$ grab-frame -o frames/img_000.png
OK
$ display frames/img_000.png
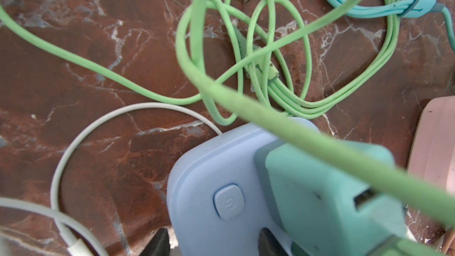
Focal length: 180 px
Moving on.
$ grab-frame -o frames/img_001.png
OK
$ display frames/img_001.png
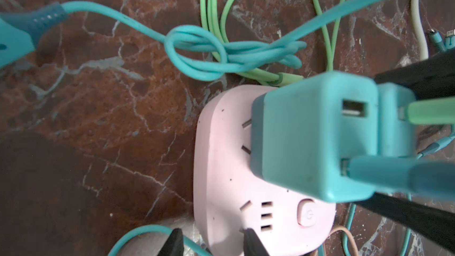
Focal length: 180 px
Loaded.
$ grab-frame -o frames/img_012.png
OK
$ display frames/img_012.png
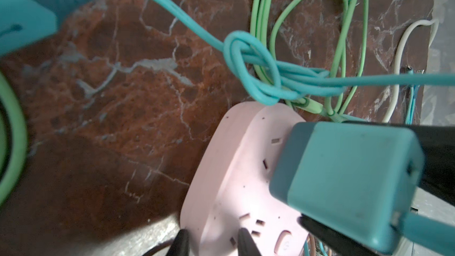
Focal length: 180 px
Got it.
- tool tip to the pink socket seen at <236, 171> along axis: 1 cm
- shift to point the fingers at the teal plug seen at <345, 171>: 5 cm to the right and 5 cm up
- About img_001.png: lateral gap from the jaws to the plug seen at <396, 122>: 7 cm to the right
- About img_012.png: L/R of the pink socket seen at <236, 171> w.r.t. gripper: Right
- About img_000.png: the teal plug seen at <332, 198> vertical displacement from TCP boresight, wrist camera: 5 cm up
